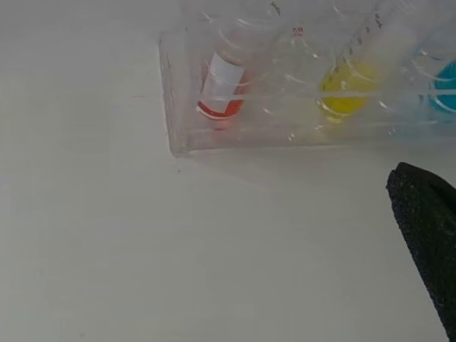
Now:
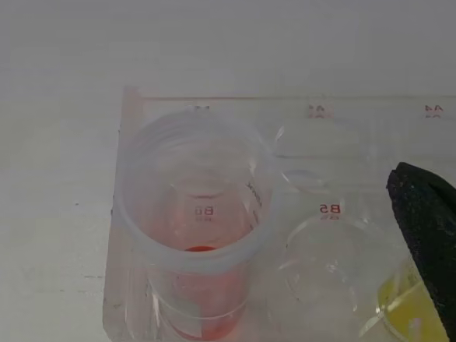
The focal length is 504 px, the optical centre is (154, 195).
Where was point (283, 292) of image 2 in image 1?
[261, 98]
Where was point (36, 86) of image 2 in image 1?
out of view
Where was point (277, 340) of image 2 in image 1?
[259, 127]
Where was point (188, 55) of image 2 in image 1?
out of view
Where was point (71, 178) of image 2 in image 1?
[108, 33]
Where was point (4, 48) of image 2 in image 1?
out of view
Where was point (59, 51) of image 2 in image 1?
out of view
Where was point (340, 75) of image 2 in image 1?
out of view
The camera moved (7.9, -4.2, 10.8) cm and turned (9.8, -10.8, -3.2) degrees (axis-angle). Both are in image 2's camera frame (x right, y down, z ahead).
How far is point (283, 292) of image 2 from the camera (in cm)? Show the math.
In image 1: (261, 98)
Lens distortion: small
Corrected for the turn = (261, 98) rotated by (-9.8, 10.8, 3.2) degrees = (366, 191)
Shift in y = 191 - 292 = -101 px
Pixels from centre = 191 - 195 = -4 px
Depth = (focal length * move down - pixels from centre * move ahead) / shift = (504 * (-4.2) - (-4) * 10.8) / (-101) = (-2116.8 - (-43.2)) / (-101) = -2073.6 / (-101) = 20.5 cm
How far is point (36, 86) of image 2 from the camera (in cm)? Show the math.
In image 1: out of view, so can't triangulate
Depth ≈ 27.4 cm
